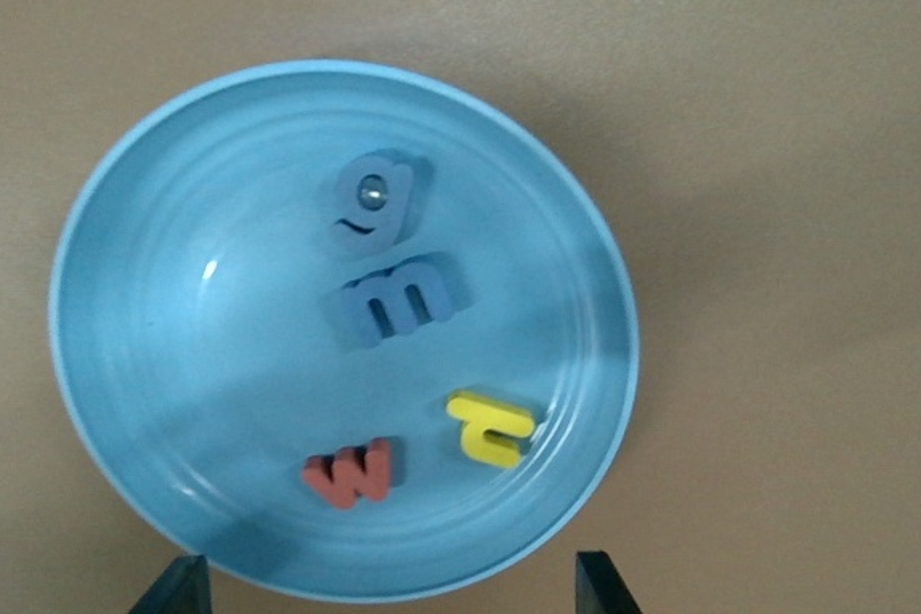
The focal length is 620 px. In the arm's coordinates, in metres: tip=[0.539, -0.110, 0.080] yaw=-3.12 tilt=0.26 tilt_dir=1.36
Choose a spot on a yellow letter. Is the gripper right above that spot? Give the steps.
Yellow letter: pixel (490, 425)
Going straight down, the gripper lands at: (415, 420)
Gap right in the picture ≈ 0.028 m
Gap up in the picture ≈ 0.002 m
Picture right, in the arm's axes = (cos(yaw), sin(yaw)) = (cos(-3.12), sin(-3.12)) = (-1.000, -0.022)
Picture up, in the arm's axes = (-sin(yaw), cos(yaw)) = (0.022, -1.000)
Move = gap right · picture right + gap up · picture up = 0.028 · (-1.000, -0.022) + 0.002 · (0.022, -1.000) = (-0.028, -0.003) m
Target = tip + move = (0.539, -0.110) + (-0.028, -0.003) = (0.511, -0.113) m
Distance to move = √((-0.028)² + (-0.003)²) = 0.028 m
Lined up (within 0.02 m)? 0.028 ≥ 0.02, so no
